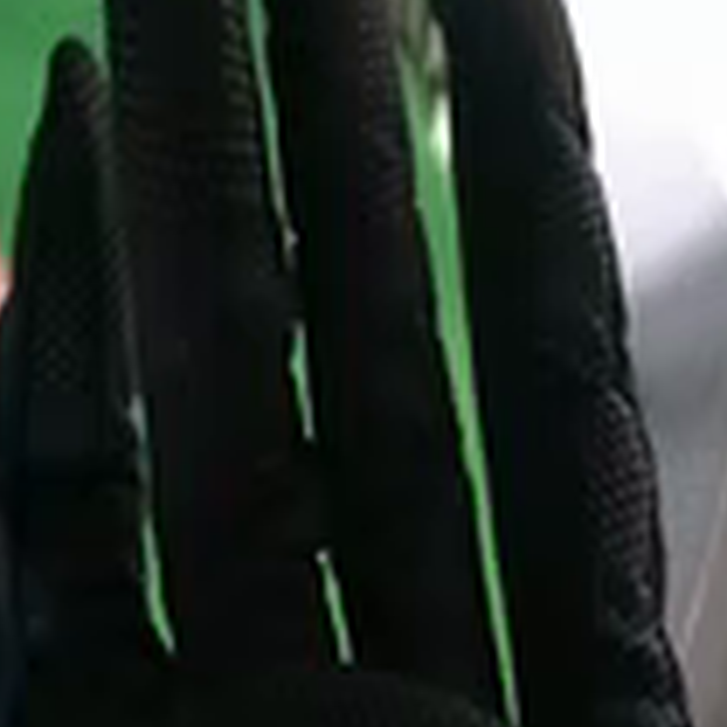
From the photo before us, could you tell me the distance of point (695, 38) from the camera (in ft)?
8.627

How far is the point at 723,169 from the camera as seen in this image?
2.688m

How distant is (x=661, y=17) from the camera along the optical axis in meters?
2.600

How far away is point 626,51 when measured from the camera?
2.671 m
